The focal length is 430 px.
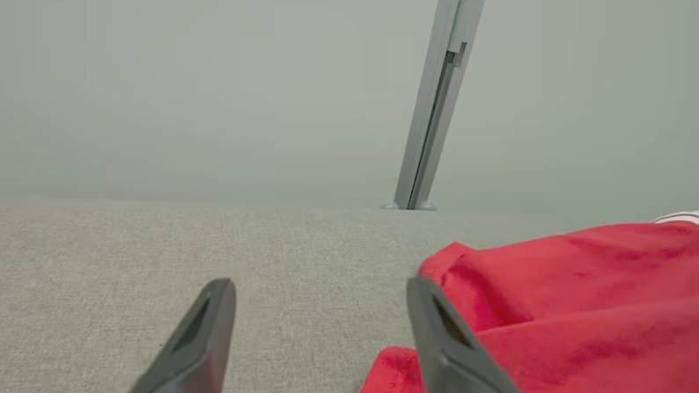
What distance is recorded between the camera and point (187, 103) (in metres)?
0.625

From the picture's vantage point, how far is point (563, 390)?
0.203 metres

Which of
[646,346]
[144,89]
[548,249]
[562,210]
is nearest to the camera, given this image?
[646,346]

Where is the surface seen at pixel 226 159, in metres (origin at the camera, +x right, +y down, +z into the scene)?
(-0.188, -0.056, 0.672)

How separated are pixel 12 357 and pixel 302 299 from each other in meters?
0.155

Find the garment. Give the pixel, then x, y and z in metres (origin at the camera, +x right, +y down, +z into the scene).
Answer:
[648,390], at (0.149, 0.097, 0.214)

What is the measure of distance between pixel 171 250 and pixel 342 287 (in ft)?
0.420

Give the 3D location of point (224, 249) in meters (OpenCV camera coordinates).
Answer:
(-0.093, 0.040, 0.321)

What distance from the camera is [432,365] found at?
3.13 inches

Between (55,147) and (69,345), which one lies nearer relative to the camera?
(69,345)

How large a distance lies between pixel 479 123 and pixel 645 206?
41.0 cm

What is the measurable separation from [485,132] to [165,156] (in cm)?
50.8

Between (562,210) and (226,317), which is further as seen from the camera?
(562,210)

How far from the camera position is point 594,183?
82.1 centimetres

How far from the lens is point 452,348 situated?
78 millimetres

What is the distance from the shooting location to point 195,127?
2.105 feet

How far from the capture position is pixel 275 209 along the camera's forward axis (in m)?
0.410

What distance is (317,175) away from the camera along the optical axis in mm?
713
